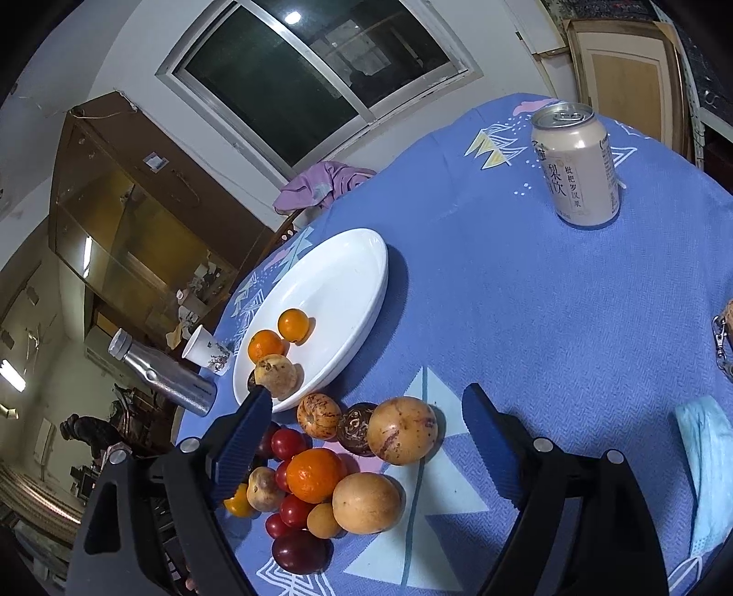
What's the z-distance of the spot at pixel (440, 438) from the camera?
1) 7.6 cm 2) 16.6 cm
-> 2
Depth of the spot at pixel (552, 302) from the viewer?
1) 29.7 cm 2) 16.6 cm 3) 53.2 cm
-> 2
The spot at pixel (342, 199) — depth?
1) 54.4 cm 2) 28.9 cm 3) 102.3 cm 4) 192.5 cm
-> 1
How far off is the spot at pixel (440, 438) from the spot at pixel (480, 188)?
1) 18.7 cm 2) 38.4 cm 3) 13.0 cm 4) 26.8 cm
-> 4
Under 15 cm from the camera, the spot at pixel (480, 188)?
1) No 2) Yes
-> 1
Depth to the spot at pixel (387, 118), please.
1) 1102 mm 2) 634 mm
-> 1
